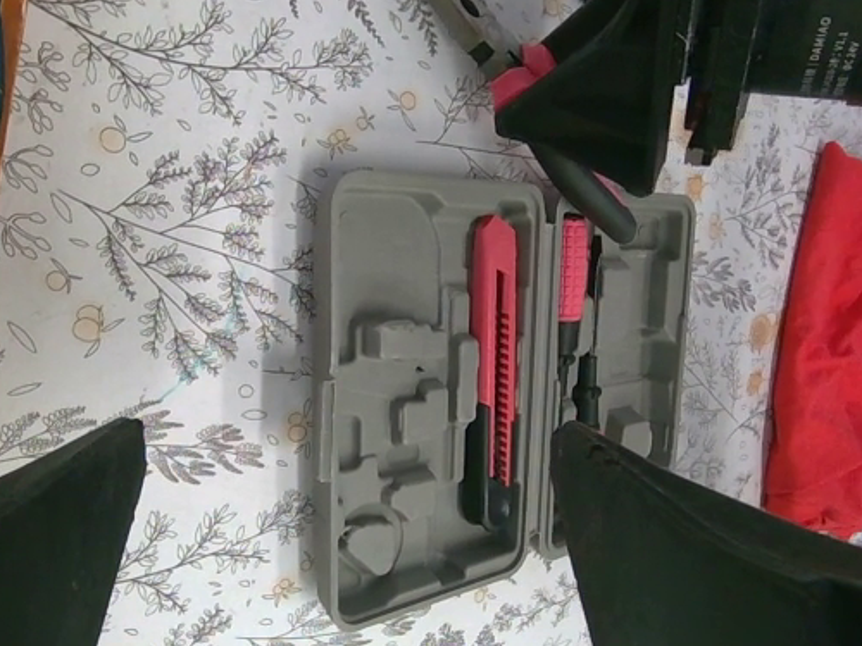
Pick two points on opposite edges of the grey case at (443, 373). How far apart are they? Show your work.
Actual span ≈ 20.1 cm
Edges: (443, 180), (443, 596)
Span in the image = 596 - 180 = 416 px
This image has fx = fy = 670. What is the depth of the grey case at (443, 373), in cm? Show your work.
Depth = focal length * actual span / span in the image = 670 * 20.1 / 416 = 32.4 cm
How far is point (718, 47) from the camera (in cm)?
22.9
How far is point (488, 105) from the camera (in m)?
0.332
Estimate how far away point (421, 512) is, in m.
0.325
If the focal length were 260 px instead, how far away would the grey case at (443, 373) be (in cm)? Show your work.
Depth = focal length * actual span / span in the image = 260 * 20.1 / 416 = 12.6 cm
